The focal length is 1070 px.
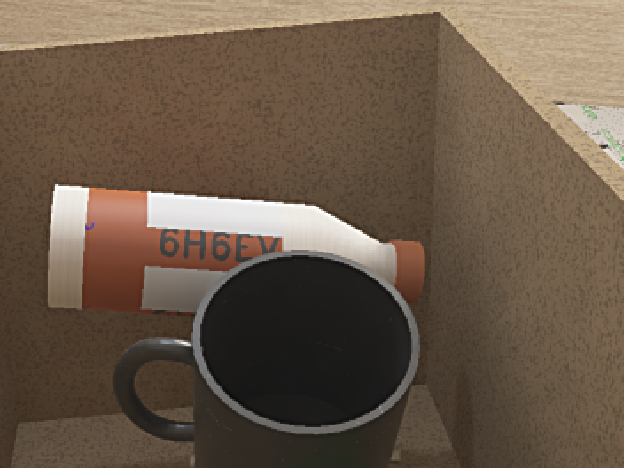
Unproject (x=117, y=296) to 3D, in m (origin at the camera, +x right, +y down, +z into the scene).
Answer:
(-0.087, 0.028, 0.475)

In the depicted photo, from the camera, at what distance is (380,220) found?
1.913 feet

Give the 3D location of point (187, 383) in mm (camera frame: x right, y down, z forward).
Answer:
(-72, 87, 610)

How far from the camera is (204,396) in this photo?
0.42 metres

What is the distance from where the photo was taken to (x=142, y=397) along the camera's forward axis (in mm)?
610

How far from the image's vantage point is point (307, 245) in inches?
19.05

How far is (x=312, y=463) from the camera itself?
1.367 feet

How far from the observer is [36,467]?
568 millimetres

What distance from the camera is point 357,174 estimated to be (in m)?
0.57

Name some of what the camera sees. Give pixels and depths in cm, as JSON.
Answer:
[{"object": "mug", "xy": [289, 371], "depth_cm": 52.3}, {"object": "bottle", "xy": [192, 247], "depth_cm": 47.3}]

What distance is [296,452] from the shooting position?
16.15 inches
